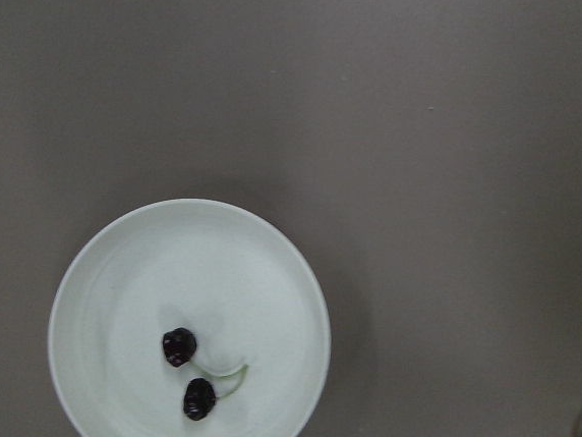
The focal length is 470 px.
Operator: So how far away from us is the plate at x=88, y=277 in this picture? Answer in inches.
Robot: 13 inches
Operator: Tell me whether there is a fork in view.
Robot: No, there is no fork in view.
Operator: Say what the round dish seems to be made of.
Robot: Ceramic or smooth plastic
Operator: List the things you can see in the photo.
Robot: Plate, two dark cherries with stems, grey-brown surface
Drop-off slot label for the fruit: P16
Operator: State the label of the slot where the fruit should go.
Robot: The fruit should go to slot P16.
